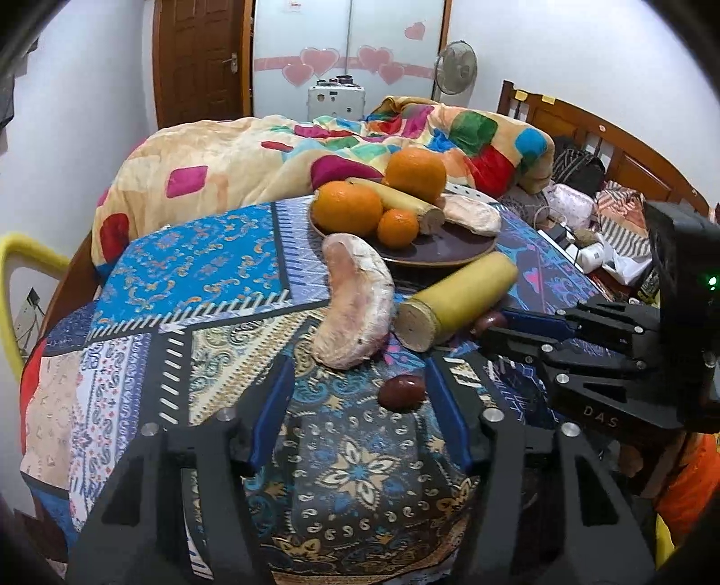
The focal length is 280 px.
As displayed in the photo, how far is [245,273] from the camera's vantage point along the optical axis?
0.223 meters

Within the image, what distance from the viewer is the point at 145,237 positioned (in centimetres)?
26.2

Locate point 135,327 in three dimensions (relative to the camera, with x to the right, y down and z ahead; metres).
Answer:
(-0.183, 0.031, 0.167)

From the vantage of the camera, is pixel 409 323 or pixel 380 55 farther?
pixel 380 55

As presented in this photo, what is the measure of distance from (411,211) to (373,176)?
299 mm

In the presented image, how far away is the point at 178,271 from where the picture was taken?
0.222m

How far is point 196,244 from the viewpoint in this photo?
0.254 m

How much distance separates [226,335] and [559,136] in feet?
5.097

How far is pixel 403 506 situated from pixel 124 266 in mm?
335

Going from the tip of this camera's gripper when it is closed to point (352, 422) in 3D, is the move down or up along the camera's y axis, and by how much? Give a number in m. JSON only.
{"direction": "down", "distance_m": 0.035}

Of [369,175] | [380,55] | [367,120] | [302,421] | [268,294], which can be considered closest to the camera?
[302,421]

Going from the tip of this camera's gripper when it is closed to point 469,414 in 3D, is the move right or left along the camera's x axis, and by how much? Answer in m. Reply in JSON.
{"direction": "right", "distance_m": 0.033}

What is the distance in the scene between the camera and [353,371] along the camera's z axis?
160 mm

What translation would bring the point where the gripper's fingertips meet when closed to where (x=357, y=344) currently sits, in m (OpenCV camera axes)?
(-0.002, -0.004, 0.024)

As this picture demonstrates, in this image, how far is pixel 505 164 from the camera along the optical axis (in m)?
0.584

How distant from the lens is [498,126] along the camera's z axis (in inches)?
23.25

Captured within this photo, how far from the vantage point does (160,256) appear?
0.236 metres

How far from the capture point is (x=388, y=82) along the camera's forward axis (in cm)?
168.2

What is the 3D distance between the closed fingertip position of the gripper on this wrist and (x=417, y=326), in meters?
0.048

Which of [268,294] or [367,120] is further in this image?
[367,120]

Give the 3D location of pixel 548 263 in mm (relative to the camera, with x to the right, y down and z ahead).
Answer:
(212, -30, 260)

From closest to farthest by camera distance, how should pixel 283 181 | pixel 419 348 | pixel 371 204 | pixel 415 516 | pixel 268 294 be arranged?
pixel 415 516 < pixel 419 348 < pixel 268 294 < pixel 371 204 < pixel 283 181

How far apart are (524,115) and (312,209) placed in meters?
1.671

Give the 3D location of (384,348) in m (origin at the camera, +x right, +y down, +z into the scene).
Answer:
(0.015, 0.037, 0.173)

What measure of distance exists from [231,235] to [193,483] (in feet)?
0.782

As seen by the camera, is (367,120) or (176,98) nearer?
(367,120)

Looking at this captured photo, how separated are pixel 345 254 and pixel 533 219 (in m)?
0.766
